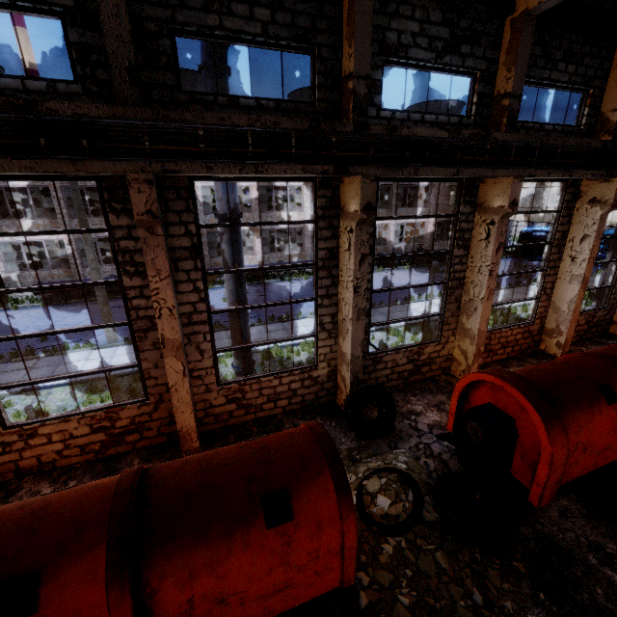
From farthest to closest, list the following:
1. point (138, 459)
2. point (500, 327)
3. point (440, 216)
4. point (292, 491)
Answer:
point (500, 327) → point (440, 216) → point (138, 459) → point (292, 491)

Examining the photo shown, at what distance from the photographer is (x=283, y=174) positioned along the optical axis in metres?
6.13

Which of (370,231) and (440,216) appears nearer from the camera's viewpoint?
(370,231)

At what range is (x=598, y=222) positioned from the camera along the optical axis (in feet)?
33.3

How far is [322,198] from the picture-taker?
7.55m

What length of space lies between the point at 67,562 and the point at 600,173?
48.0 ft

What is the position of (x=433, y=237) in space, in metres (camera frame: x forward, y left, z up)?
(32.84, -13.29, 7.54)

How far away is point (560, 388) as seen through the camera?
663 cm

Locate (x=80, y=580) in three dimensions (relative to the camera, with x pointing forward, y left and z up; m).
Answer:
(3.62, 2.68, -3.20)

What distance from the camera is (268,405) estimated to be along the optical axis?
888 cm

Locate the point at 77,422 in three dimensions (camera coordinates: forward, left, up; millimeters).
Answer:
(7199, 5388, -2666)

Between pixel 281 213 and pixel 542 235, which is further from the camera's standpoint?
pixel 542 235

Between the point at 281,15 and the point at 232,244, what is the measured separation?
15.8ft

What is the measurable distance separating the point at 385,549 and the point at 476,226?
8617mm

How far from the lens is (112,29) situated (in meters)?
4.98

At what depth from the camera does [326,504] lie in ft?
15.0

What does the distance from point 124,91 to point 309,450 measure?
6814 millimetres

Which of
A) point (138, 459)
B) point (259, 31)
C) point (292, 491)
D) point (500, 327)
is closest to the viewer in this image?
point (292, 491)

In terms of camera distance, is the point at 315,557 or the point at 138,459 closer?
the point at 315,557

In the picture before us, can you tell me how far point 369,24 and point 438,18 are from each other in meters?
2.23

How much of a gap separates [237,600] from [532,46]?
13.6 metres

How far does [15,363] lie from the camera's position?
43.2 feet

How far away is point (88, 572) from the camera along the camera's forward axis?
12.0 feet
